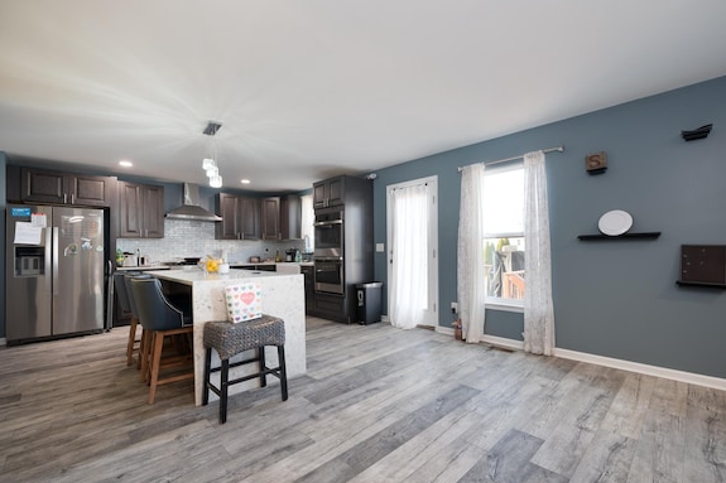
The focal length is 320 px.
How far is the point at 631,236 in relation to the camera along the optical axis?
9.19 ft

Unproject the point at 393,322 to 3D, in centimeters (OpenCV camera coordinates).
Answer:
(47, 121, 476)

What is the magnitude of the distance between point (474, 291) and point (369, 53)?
283cm

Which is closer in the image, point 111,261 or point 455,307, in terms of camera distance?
point 455,307

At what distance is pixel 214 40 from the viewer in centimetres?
209

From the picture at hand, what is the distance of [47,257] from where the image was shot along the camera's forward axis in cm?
433

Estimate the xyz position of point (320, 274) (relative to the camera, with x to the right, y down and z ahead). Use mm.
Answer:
(-717, 559, 5453)

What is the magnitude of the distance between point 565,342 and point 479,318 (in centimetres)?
91

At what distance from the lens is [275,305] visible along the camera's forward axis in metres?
2.83

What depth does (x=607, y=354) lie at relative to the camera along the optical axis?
295 cm

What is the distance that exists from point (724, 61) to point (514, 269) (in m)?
2.38

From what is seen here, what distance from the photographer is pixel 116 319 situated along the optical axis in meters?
5.06

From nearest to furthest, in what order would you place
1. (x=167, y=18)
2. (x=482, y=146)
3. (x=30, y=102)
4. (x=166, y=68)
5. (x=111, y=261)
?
(x=167, y=18) → (x=166, y=68) → (x=30, y=102) → (x=482, y=146) → (x=111, y=261)

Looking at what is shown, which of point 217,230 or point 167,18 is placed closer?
point 167,18

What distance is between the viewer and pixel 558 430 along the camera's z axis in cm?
195

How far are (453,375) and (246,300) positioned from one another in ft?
6.27

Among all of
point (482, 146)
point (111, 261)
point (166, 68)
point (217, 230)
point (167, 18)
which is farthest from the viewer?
point (217, 230)

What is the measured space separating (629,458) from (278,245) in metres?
6.87

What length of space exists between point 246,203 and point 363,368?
4.91 m

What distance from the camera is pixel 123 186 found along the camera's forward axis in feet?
17.4

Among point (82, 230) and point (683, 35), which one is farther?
point (82, 230)

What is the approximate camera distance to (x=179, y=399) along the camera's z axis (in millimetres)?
2525

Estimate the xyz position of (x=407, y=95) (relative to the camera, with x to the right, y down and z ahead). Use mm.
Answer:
(395, -1288, 2801)
